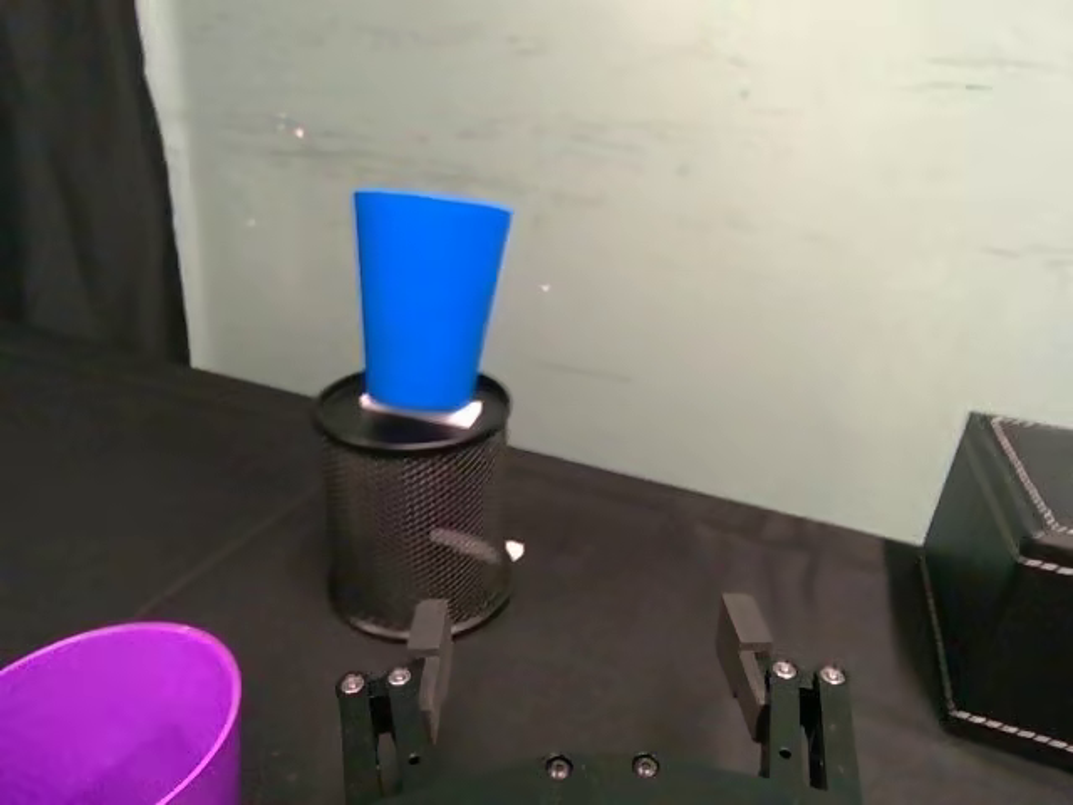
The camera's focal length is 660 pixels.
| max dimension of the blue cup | 0.082 m |
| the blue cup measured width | 0.050 m |
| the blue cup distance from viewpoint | 0.245 m |
